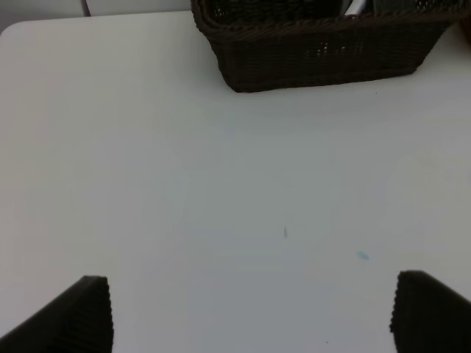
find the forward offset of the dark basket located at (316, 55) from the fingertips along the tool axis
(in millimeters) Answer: About 405 millimeters along the axis.
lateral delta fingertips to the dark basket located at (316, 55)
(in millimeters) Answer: Roughly 84 millimeters to the right for the dark basket located at (316, 55).
